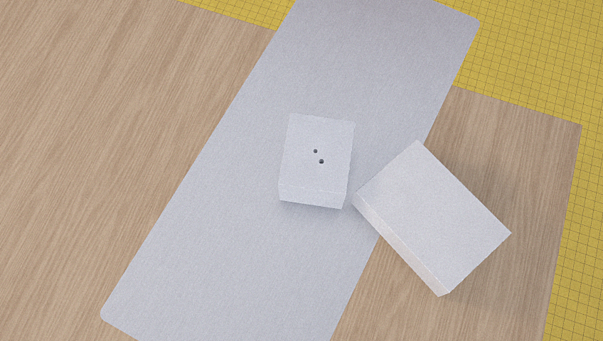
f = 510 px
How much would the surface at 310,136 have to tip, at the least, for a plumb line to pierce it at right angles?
~0°.
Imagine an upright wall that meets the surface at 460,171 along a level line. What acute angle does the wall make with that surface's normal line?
~0°.
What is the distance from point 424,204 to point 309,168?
~13.5cm.
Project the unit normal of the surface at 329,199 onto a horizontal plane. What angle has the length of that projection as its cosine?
~0°.
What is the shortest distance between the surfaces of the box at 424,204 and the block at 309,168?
~1.0cm.
